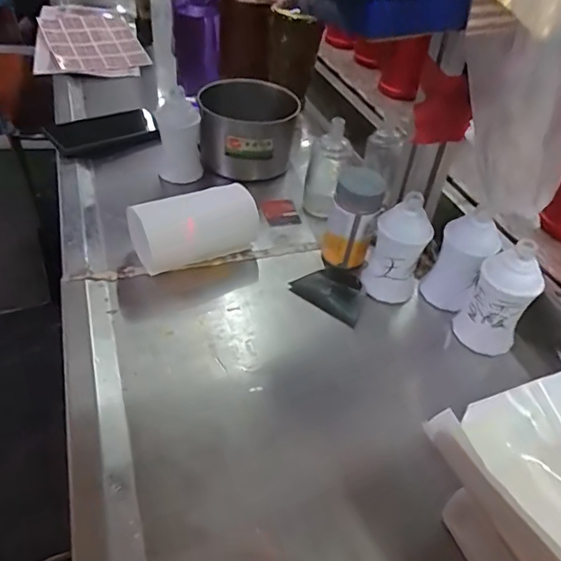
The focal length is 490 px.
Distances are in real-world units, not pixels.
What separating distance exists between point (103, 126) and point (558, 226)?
65.9cm

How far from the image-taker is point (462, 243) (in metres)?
0.494

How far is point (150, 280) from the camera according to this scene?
1.745ft

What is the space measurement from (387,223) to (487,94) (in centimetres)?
14.9

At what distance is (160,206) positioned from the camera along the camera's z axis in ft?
1.773

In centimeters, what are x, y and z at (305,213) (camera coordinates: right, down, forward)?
(3.3, -8.8, 63.8)

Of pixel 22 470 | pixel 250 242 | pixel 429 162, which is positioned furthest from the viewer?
pixel 22 470

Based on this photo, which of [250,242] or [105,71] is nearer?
[250,242]

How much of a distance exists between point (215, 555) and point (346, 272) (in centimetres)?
32.0

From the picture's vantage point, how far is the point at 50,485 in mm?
910

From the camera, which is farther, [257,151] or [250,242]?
[257,151]

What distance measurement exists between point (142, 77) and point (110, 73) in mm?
79

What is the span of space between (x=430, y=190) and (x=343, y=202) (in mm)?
114

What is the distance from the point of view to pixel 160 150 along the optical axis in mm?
725

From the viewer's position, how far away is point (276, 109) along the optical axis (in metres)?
0.717

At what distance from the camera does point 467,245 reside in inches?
19.39

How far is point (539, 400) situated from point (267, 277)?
0.302 metres

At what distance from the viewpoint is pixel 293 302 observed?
551 millimetres

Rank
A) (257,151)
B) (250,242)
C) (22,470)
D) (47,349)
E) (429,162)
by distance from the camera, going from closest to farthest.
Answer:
1. (429,162)
2. (250,242)
3. (257,151)
4. (22,470)
5. (47,349)

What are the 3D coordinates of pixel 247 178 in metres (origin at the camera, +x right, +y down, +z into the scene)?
(-0.046, -0.142, 0.683)

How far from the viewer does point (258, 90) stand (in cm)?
69.6

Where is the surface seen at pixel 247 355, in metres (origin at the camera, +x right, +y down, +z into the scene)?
(-0.031, 0.071, 0.466)

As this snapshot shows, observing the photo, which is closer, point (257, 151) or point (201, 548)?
point (201, 548)
